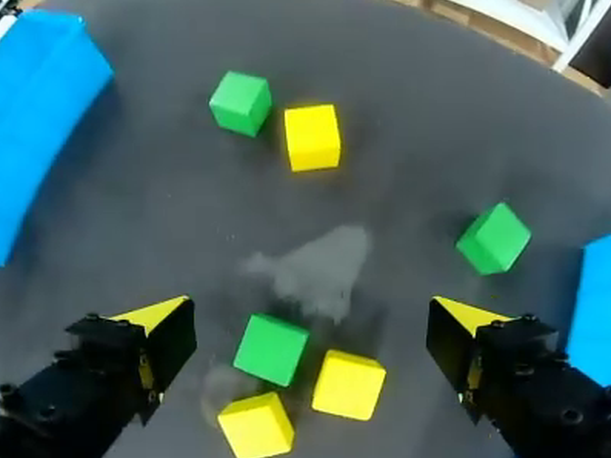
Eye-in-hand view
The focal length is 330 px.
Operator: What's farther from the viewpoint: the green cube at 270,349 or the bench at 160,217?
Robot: The bench
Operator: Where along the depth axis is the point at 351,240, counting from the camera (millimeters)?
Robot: 194 mm
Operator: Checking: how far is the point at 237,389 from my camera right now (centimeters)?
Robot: 17.7 cm
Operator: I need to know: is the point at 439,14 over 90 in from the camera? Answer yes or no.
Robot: No
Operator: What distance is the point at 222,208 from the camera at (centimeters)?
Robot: 20.4 cm
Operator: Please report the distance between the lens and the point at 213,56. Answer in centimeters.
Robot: 23.6 cm
